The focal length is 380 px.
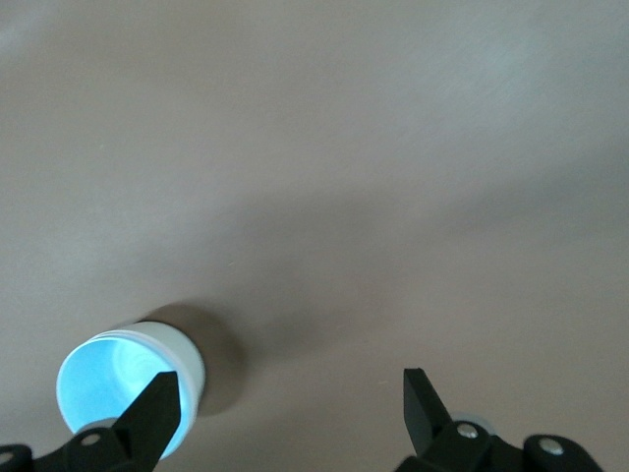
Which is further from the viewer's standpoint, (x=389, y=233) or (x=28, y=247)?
(x=28, y=247)

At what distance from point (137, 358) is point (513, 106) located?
360 mm

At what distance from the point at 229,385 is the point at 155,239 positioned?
15.5 cm

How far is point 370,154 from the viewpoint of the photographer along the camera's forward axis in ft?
0.991

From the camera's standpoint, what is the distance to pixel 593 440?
31.9 cm

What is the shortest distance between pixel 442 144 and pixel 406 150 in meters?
0.028

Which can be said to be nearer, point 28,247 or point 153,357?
point 153,357

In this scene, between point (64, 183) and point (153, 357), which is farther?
point (64, 183)

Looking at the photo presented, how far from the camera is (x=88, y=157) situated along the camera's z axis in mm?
337

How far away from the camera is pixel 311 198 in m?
0.316

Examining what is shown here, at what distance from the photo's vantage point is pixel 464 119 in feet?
0.939

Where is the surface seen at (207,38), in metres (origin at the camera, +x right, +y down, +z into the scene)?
(-0.088, -0.159, 0.303)

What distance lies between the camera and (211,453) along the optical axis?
1.260ft

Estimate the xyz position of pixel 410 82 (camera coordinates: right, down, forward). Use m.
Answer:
(0.071, -0.118, 0.287)

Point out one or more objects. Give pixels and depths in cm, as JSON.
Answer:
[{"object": "white bowl", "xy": [189, 364], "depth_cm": 32.4}]

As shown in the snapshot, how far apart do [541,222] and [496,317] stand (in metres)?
0.084

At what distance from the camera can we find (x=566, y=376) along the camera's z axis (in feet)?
1.026

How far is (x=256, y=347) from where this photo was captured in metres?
0.352
